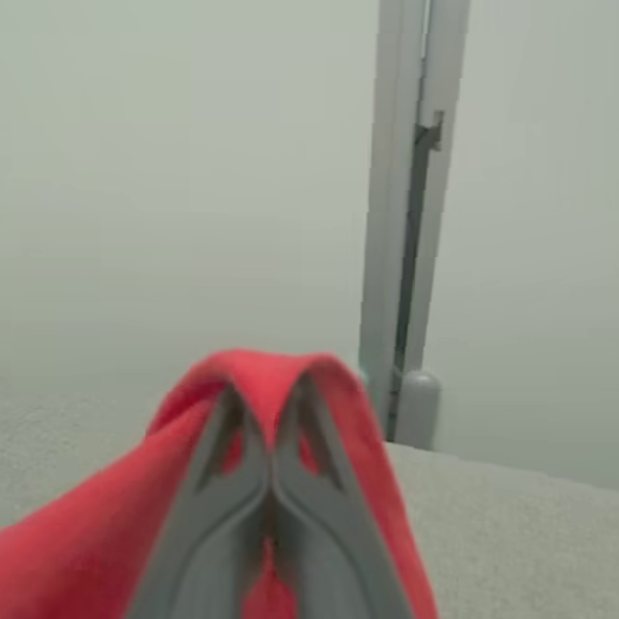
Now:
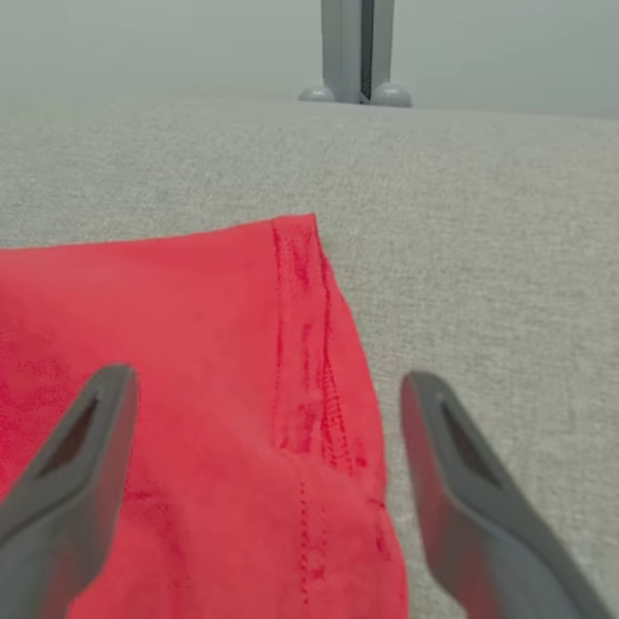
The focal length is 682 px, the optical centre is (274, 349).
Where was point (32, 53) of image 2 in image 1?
[89, 298]
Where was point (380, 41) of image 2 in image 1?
[413, 330]
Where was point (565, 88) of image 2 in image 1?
[586, 392]
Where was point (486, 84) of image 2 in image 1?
[512, 378]
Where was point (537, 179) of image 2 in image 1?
[570, 602]
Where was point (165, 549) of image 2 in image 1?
out of view
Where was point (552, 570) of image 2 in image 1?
on the gripper
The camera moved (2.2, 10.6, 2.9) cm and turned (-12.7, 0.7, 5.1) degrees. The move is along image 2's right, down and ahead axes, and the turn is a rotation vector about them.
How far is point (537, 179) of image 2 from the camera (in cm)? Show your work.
Match in image 1: (570, 602)
Lens distortion: small
Corrected for the turn = (570, 602) rotated by (12.7, -0.7, -5.1) degrees = (559, 415)
Disparity in y = 415 - 179 = 236 px
Pixels from centre = 415 - 349 = 66 px
Depth = (focal length * move down - pixels from centre * move ahead) / disparity = (682 * 10.6 - 66 * 2.9) / 236 = (7229.2 - 191.4) / 236 = 7037.8 / 236 = 29.8 cm
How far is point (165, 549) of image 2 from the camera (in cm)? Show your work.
Match in image 1: out of view, so can't triangulate
Estimated depth: about 15.9 cm
